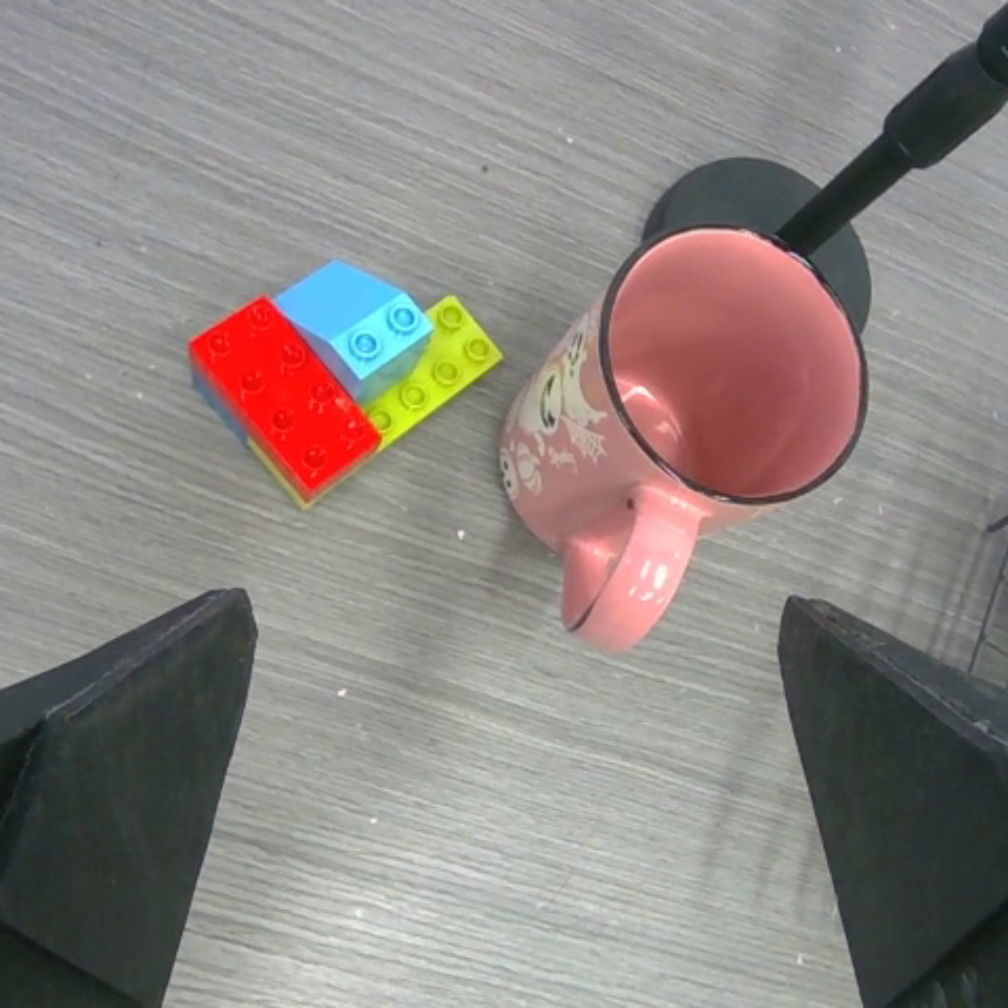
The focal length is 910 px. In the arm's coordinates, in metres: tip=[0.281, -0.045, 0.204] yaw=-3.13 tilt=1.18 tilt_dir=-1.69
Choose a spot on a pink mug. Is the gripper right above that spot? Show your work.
Pink mug: pixel (687, 414)
Going straight down, the gripper lands at: (356, 701)
Error right in the picture ≈ 0.121 m
Error up in the picture ≈ 0.113 m
Picture right, in the arm's axes = (cos(yaw), sin(yaw)) = (cos(-3.13), sin(-3.13)) = (-1.000, -0.012)
Picture up, in the arm's axes = (-sin(yaw), cos(yaw)) = (0.012, -1.000)
Move = error right * picture right + error up * picture up = 0.121 * (-1.000, -0.012) + 0.113 * (0.012, -1.000) = (-0.120, -0.114) m
New position = tip + move = (0.281, -0.045) + (-0.120, -0.114) = (0.161, -0.159) m
Distance to move = sqrt((-0.120)^2 + (-0.114)^2) = 0.166 m
Lined up (within 0.02 m)? 0.166 >= 0.02, so no
